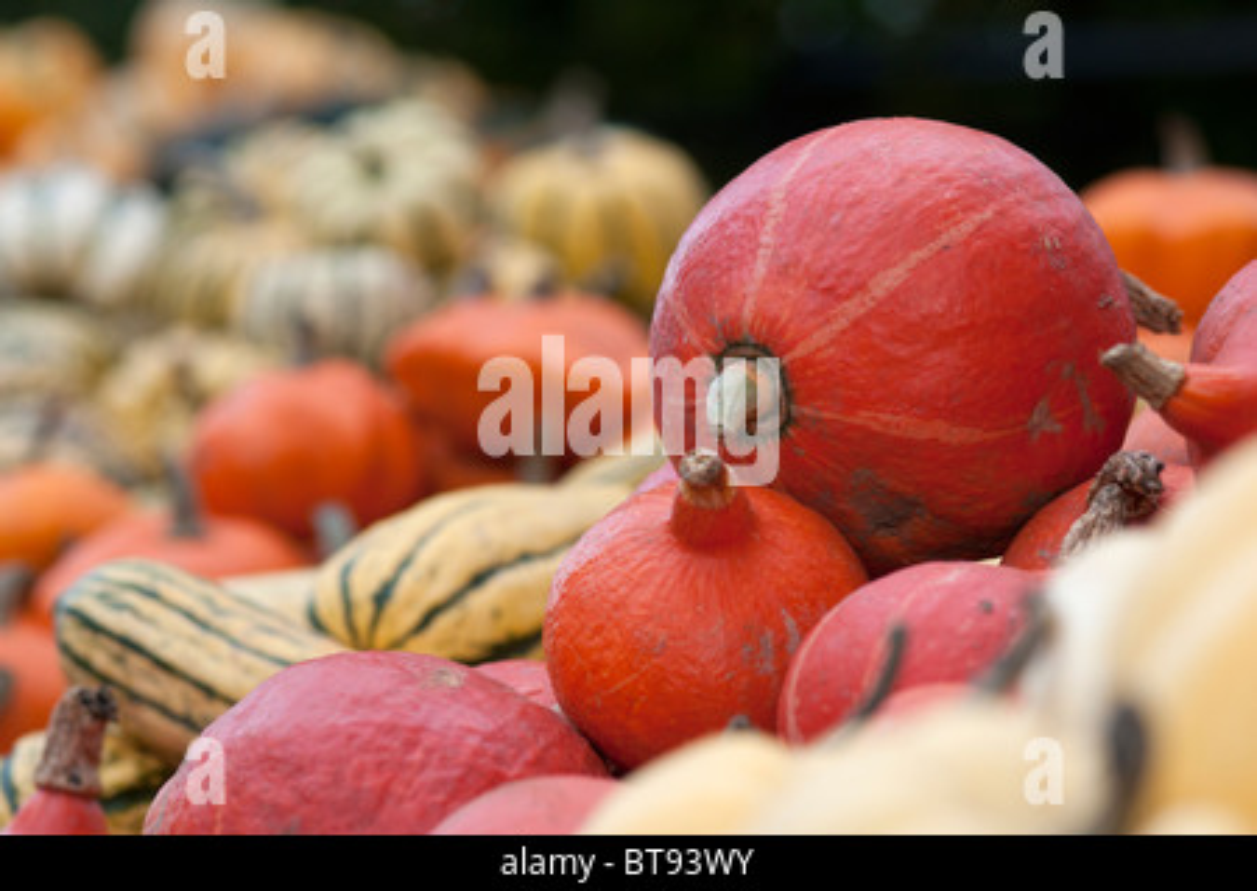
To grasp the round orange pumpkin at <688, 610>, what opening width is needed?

11.0 cm

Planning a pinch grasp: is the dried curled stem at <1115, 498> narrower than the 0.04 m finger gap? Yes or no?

Yes

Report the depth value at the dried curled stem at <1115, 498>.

82.2 cm

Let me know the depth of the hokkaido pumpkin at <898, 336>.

87.8 cm

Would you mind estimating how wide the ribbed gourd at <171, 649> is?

8.7 cm

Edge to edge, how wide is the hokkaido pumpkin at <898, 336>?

17.3 cm

